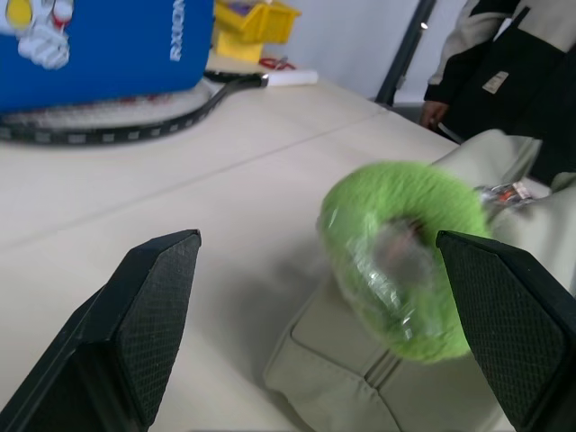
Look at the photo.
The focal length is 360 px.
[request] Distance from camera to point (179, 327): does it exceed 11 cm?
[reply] no
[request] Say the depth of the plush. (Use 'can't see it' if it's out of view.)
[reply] roughly 11.4 cm
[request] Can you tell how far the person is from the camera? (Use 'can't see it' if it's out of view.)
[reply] roughly 79.9 cm
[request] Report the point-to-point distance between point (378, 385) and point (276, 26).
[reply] roughly 79.5 cm
